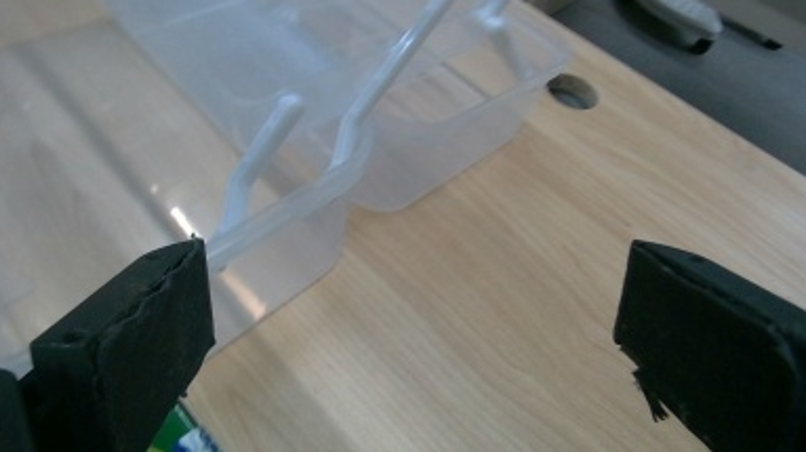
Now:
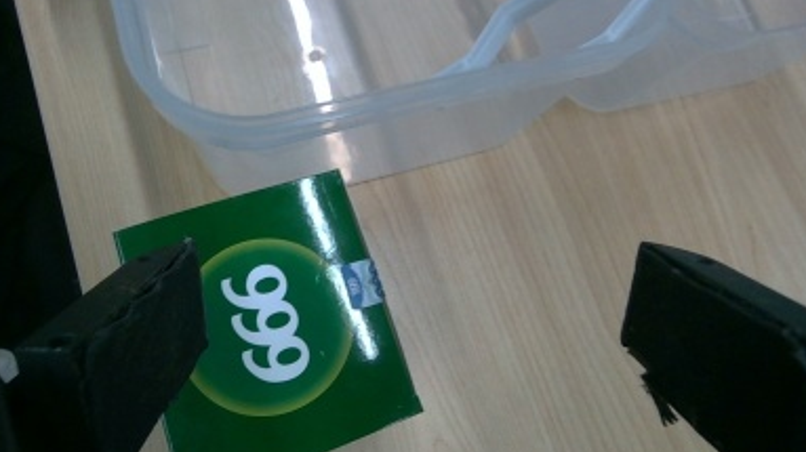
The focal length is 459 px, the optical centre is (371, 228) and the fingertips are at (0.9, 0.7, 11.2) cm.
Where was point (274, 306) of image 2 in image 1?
out of view
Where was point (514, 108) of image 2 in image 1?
[311, 236]
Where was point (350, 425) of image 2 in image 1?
out of view
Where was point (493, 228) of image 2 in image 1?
[352, 341]
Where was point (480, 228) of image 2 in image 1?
[340, 346]
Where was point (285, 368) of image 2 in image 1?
out of view
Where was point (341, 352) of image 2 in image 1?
out of view
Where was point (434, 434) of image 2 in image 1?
out of view
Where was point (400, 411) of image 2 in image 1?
out of view
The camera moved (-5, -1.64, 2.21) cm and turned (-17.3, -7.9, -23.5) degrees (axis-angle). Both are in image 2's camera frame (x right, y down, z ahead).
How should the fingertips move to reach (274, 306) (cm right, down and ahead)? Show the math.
Same point in image 1: out of view, so can't triangulate
Estimated depth ≈ 14.4 cm
Right of the camera = (x - centre x) · depth / focal length = (274 - 371) · 14.4 / 459 = -3.0 cm
Down from the camera = (y - centre y) · depth / focal length = (306 - 228) · 14.4 / 459 = 2.4 cm
From the fingertips = (right, down, depth) - fingertips = (-3.0, 2.4, 14.4) - (0.9, 0.7, 11.2) = (-3.9, 1.7, 3.2) cm
Between the fingers? no
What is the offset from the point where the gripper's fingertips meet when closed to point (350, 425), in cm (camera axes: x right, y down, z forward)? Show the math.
Same point in image 1: out of view, so can't triangulate
Estimated depth ≈ 13.9 cm
Right of the camera = (x - centre x) · depth / focal length = (350 - 371) · 13.9 / 459 = -0.6 cm
Down from the camera = (y - centre y) · depth / focal length = (425 - 228) · 13.9 / 459 = 6.0 cm
From the fingertips = (right, down, depth) - fingertips = (-0.6, 6.0, 13.9) - (0.9, 0.7, 11.2) = (-1.5, 5.3, 2.7) cm
Between the fingers? no
